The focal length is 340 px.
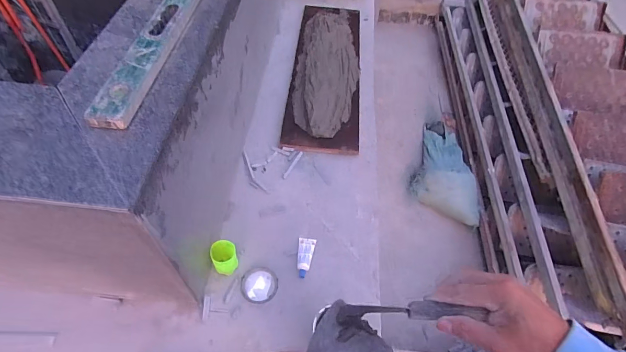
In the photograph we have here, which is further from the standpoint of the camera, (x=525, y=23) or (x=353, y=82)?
(x=525, y=23)

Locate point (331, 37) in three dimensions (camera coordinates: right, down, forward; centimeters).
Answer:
(7.6, -57.5, 143.5)

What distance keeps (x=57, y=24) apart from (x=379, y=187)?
6.565 ft

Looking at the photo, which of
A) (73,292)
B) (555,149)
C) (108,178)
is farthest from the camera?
(555,149)

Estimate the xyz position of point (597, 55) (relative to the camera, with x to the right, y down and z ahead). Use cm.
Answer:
(150.9, -63.8, 183.2)

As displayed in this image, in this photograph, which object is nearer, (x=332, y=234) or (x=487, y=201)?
(x=332, y=234)

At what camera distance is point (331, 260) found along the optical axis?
911 mm

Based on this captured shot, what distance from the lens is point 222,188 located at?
887 millimetres

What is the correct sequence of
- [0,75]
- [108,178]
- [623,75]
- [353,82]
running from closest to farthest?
[108,178]
[353,82]
[623,75]
[0,75]

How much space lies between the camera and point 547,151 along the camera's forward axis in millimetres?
1521

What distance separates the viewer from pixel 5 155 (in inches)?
19.41

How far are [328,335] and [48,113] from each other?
54.9cm

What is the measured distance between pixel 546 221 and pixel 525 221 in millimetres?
97

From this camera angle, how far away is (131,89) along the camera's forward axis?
0.56 metres

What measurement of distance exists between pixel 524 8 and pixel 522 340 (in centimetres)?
235.3

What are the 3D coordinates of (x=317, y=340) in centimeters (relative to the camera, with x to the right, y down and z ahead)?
(0.5, 20.5, 43.0)

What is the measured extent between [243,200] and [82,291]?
427mm

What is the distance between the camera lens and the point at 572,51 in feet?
6.16

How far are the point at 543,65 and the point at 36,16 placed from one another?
2.67m

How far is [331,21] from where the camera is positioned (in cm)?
154.1

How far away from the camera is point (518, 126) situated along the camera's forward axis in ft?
5.79

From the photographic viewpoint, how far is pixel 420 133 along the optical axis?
2269 mm
